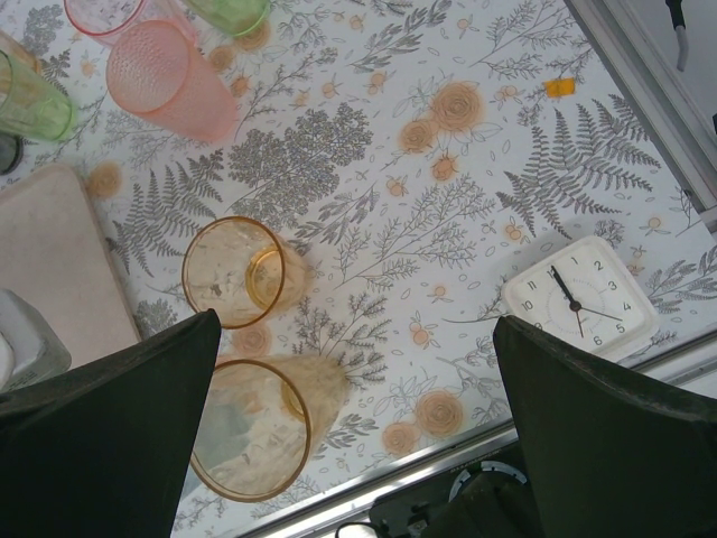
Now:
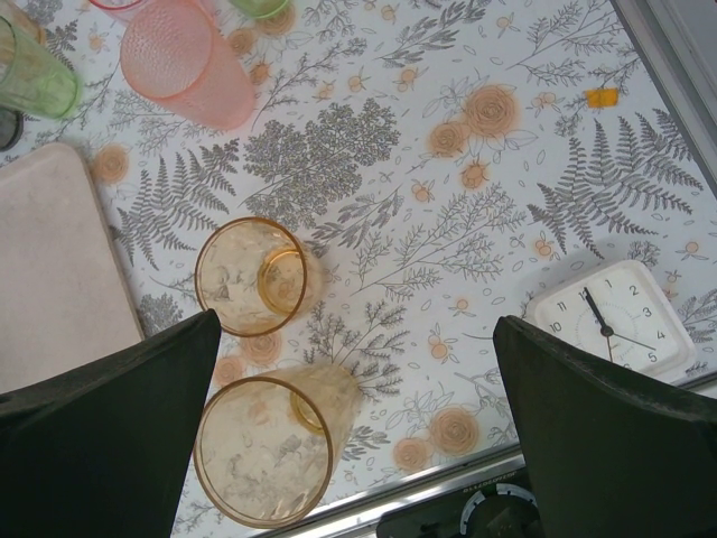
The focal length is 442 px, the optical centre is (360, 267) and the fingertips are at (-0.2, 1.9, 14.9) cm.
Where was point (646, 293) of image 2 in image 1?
[611, 267]
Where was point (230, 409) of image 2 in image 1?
[219, 398]
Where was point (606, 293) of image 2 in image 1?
[573, 269]
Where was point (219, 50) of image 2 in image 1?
[196, 66]
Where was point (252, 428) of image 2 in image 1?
[242, 416]
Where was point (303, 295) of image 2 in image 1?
[282, 285]
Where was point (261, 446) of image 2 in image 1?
[251, 434]
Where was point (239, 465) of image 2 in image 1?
[229, 449]
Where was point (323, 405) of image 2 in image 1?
[306, 392]
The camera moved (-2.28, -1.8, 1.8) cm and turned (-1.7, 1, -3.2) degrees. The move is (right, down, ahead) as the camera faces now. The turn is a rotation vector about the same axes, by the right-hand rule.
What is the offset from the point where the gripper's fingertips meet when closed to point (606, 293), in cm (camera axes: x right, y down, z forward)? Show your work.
In image 1: (573, 269)
Lens distortion: small
Corrected for the turn = (573, 269) rotated by (1.7, -1, 3.2) degrees = (563, 268)
Shift in x = 563 - 606 = -43 px
Pixels from centre = 563 - 360 = 203 px
Depth = (focal length × move right - pixels from centre × move ahead) / shift = (442 × (-2.28) - 203 × 1.8) / (-43) = (-1007.76 - 365.4) / (-43) = -1373.16 / (-43) = 31.9 cm
Right of the camera = (x - centre x) × depth / focal length = (606 - 360) × 31.9 / 442 = 17.8 cm
Down from the camera = (y - centre y) × depth / focal length = (293 - 267) × 31.9 / 442 = 1.9 cm
From the fingertips = (right, down, depth) - fingertips = (17.8, 1.9, 31.9) - (-0.2, 1.9, 14.9) = (18.0, 0.0, 17.0) cm
Would closing now pinch that exact spot? no
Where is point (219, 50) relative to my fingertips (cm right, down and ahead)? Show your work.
In image 1: (196, 66)
Lens distortion: small
Corrected for the turn = (196, 66) rotated by (1.7, -1, 3.2) degrees = (197, 39)
Shift in x = 197 - 219 = -22 px
Pixels from centre = 197 - 360 = -163 px
Depth = (focal length × move right - pixels from centre × move ahead) / shift = (442 × (-2.28) - (-163) × 1.8) / (-22) = (-1007.76 - (-293.4)) / (-22) = -714.36 / (-22) = 32.5 cm
Right of the camera ≈ -10.6 cm
Down from the camera ≈ -16.1 cm
From the fingertips = (right, down, depth) - fingertips = (-10.6, -16.1, 32.5) - (-0.2, 1.9, 14.9) = (-10.4, -18.0, 17.6) cm
Would closing now pinch that exact spot? no
